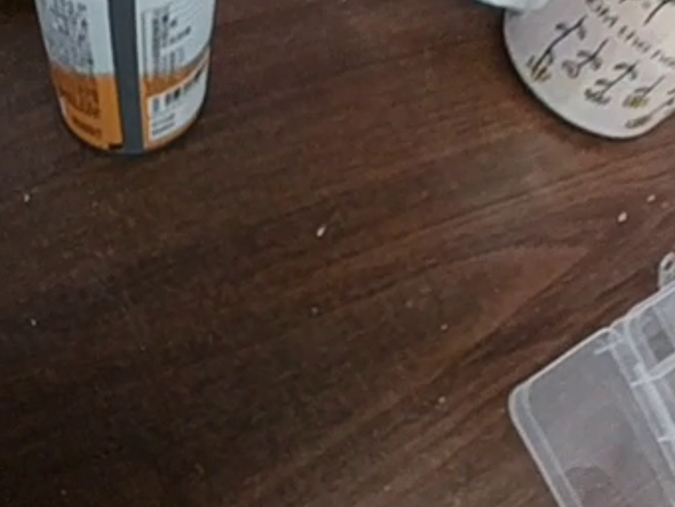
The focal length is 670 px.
Q1. What's the camera depth reading for pixel x=586, y=286? Reply in plain English.
A1. Looking through the camera, pixel x=586, y=286 is about 24.9cm away.

Q2. Camera-wise, pixel x=563, y=286 or pixel x=349, y=490, which is closer? Reply in plain English.
A2. Of pixel x=563, y=286 and pixel x=349, y=490, the camera is closer to pixel x=349, y=490.

Q3. How far is pixel x=4, y=448 from where the picture was taken? Reply in plain English.
A3. In camera coordinates, pixel x=4, y=448 has a depth of 18.3cm.

Q4. What's the camera-distance offset of pixel x=210, y=96 beyond pixel x=6, y=506? Reply in plain English.
A4. The additional distance from the camera to pixel x=210, y=96, beyond pixel x=6, y=506, is 6.5cm.

Q5. Can you tell how far pixel x=339, y=173 is from the camera? Reply in plain English.
A5. Along the camera's viewing axis, pixel x=339, y=173 is 24.2cm out.

